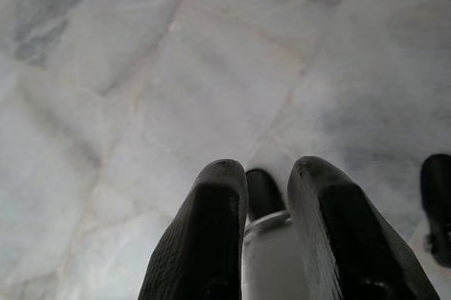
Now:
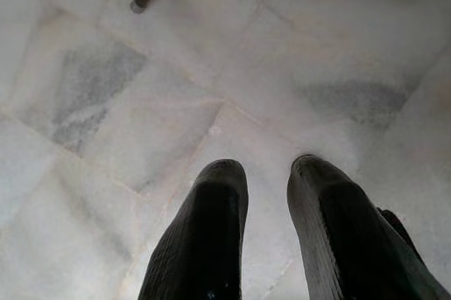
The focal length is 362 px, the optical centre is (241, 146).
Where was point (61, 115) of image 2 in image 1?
[22, 31]
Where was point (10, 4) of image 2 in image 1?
out of view
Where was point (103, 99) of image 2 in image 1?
[63, 10]
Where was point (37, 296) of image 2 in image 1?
[8, 216]
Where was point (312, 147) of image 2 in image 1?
[268, 31]
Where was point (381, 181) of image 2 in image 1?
[338, 54]
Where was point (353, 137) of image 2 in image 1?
[307, 16]
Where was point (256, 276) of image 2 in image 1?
hidden
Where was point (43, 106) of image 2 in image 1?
[3, 25]
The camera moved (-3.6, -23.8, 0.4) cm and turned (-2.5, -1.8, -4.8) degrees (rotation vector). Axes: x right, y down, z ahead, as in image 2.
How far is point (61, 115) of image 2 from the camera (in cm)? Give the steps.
Same point in image 1: (22, 31)
Lens distortion: small
With the camera's turn undone = (22, 31) rotated by (2.5, 1.8, 4.8) degrees = (45, -2)
Disparity in y = -2 - 115 = -117 px
Pixels from centre = -2 - 146 = -148 px
Depth = (focal length * move down - pixels from centre * move ahead) / disparity = (362 * (-23.8) - (-148) * 0.4) / (-117) = (-8615.6 - (-59.2)) / (-117) = -8556.4 / (-117) = 73.1 cm
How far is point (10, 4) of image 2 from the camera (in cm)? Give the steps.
Same point in image 1: out of view, so can't triangulate
Depth: about 78.9 cm
